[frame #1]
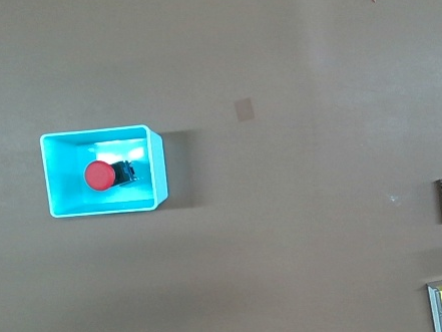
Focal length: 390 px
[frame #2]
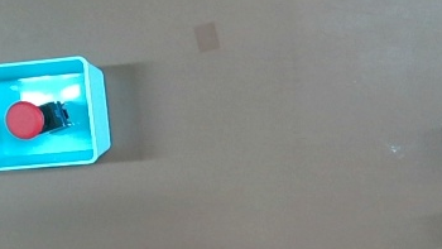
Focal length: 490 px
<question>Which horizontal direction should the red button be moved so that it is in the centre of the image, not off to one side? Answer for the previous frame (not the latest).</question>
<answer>Right</answer>
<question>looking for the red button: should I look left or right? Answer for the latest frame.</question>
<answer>Left</answer>
